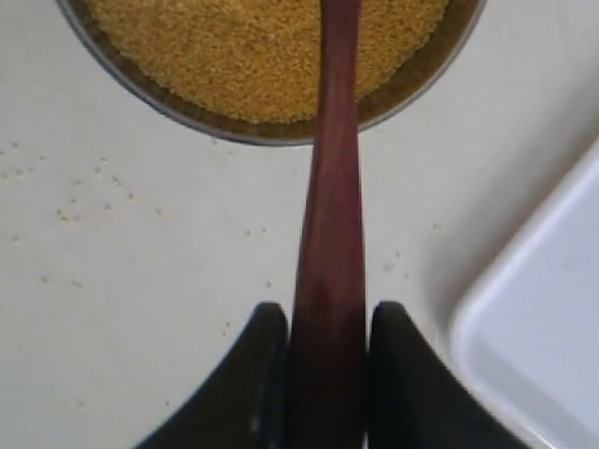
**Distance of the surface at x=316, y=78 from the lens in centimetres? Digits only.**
22.1

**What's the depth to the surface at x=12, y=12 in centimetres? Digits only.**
23.6

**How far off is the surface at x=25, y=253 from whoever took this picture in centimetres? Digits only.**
26.3

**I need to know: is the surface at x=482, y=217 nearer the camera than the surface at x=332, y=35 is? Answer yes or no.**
no

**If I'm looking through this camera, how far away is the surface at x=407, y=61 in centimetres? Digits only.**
22.5

